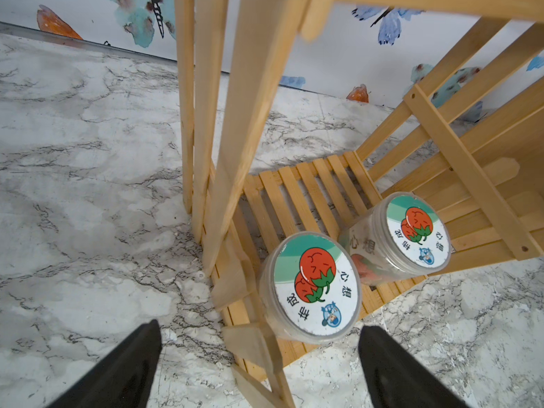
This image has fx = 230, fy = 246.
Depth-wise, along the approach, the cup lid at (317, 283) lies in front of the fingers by 6.9 centimetres.
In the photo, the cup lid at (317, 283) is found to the right of the gripper.
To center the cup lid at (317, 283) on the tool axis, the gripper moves 4.4 centimetres right and 4.2 centimetres down.
